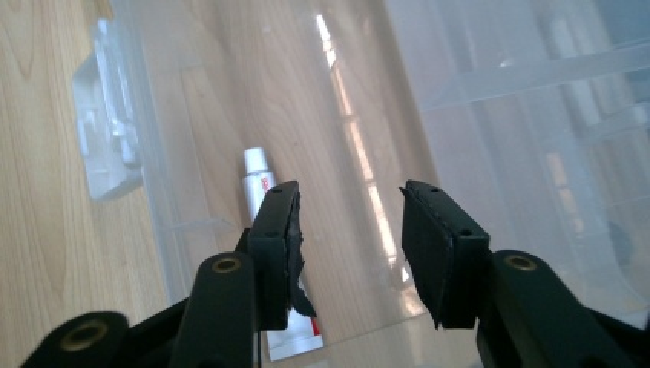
Give the depth of the white tube at (256, 178) relative to the camera.
=> The white tube at (256, 178) appears at a camera distance of 20.8 cm.
Estimate how far from the lens the point at (534, 241) is.
=> From the look of it, the point at (534, 241) is 26.0 cm from the camera.
The point at (164, 253) — depth?
=> The photo places the point at (164, 253) at a depth of 21.5 cm.
The point at (134, 206) closer than 39 cm to the lens?
=> yes
how far apart the point at (534, 241) and the white tube at (256, 178)
=> As the crow flies, the point at (534, 241) to the white tube at (256, 178) is 21.9 cm.
How far does the camera sit from the point at (209, 293)?
=> The point at (209, 293) sits 6.0 cm from the camera.
What's the distance to the point at (23, 215) from the camera position?
=> The distance between the lens and the point at (23, 215) is 20.6 cm.
So how far is the point at (134, 206) from the point at (164, 253)?
=> Straight-line distance, the point at (134, 206) to the point at (164, 253): 3.7 cm.
